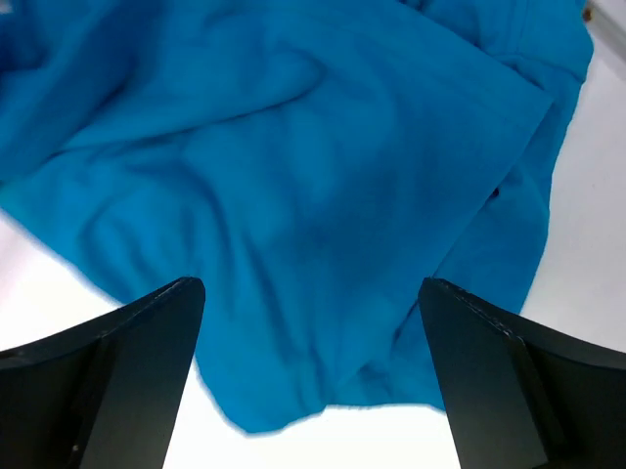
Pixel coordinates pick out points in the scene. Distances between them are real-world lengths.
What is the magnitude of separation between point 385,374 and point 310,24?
176 millimetres

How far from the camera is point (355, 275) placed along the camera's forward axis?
0.602 feet

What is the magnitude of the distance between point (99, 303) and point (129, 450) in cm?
18.8

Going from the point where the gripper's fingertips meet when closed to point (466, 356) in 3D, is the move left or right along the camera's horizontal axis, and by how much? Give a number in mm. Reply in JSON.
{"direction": "right", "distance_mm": 43}

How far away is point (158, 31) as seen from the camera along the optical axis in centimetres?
17.0

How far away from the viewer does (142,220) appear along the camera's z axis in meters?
0.179

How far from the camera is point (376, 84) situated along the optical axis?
6.53 inches

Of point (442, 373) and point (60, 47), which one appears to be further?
point (60, 47)

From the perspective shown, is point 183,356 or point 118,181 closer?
point 183,356

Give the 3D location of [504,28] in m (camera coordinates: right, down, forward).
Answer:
(0.083, -0.087, 0.162)

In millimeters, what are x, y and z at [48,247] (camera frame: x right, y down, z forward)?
(-135, 8, 197)

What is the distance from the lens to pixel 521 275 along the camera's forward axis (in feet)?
0.641

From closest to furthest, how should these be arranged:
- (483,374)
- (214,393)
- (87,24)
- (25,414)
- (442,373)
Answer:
(25,414) → (483,374) → (442,373) → (87,24) → (214,393)

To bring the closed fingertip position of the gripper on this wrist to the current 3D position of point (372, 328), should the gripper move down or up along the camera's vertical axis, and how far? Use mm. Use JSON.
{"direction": "down", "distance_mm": 26}

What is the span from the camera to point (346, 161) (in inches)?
6.79

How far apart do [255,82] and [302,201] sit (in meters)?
0.056

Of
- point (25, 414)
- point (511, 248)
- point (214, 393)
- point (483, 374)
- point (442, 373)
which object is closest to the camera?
point (25, 414)

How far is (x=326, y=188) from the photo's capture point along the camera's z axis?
0.575 feet

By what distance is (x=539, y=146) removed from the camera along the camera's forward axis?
17.7cm

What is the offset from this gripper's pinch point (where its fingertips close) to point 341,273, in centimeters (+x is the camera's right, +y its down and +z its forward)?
(1.5, -0.2, 3.5)

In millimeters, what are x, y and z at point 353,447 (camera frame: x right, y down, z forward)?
(28, 135, 240)

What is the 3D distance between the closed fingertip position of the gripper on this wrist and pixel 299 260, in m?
0.035

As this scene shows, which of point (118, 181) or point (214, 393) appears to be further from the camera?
point (214, 393)

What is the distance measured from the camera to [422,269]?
0.185 metres

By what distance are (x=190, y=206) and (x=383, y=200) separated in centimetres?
8.9

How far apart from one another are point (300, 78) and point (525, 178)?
0.365 feet

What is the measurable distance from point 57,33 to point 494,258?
0.234 m
